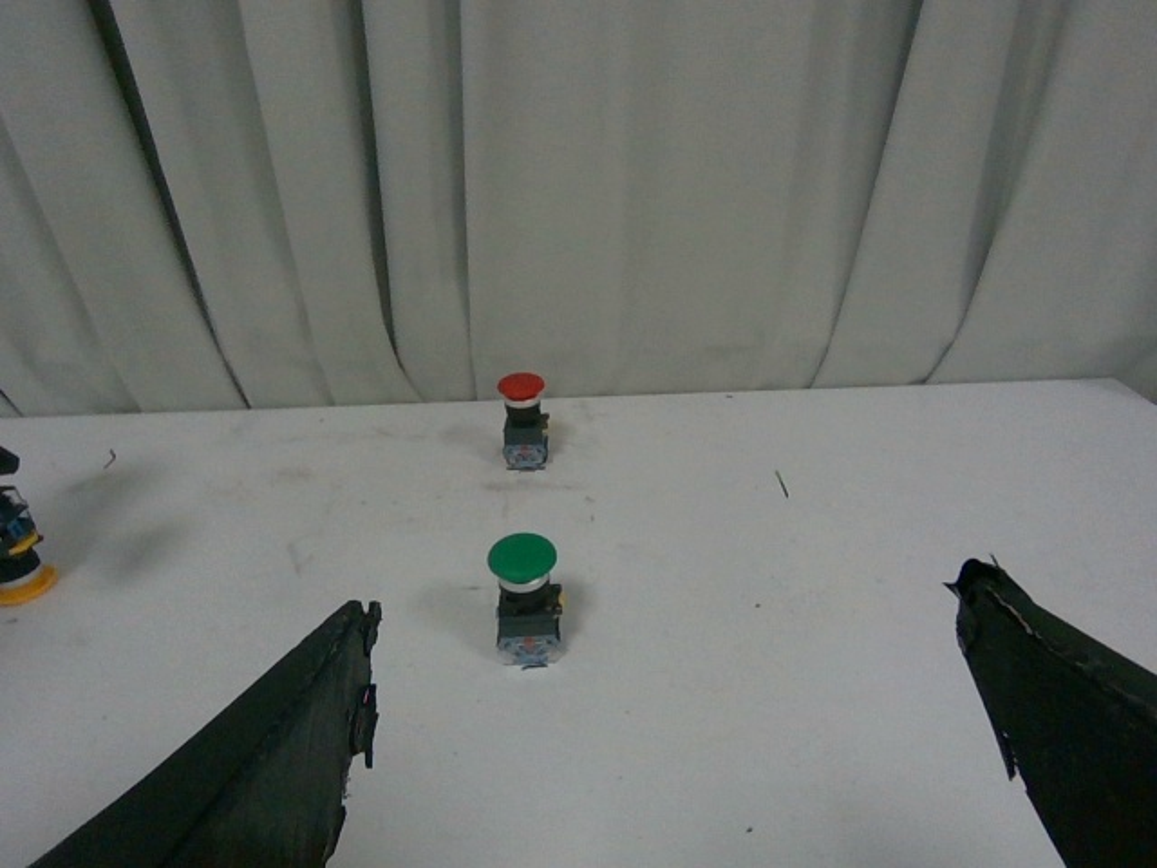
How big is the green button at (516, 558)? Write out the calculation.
True size ≈ 3.7 cm
Edge pixels: (489, 558), (555, 558)
Size in the image = 555 − 489 = 66 px
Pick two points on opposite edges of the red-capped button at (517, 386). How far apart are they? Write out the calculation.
True size ≈ 3.7 cm
Edge pixels: (498, 386), (543, 386)
Size in the image = 543 − 498 = 45 px
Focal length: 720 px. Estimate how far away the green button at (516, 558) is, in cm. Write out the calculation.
Depth = focal length × true size ÷ size in the image = 720 × 3.7 ÷ 66 = 40.4 cm
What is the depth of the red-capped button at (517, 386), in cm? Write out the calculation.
Depth = focal length × true size ÷ size in the image = 720 × 3.7 ÷ 45 = 59.2 cm
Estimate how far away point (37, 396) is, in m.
0.714
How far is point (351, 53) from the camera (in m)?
0.531
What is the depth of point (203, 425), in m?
0.698
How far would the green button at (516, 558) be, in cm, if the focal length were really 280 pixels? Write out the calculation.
Depth = focal length × true size ÷ size in the image = 280 × 3.7 ÷ 66 = 15.7 cm
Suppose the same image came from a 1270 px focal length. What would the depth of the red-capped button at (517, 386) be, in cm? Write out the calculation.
Depth = focal length × true size ÷ size in the image = 1270 × 3.7 ÷ 45 = 104.4 cm
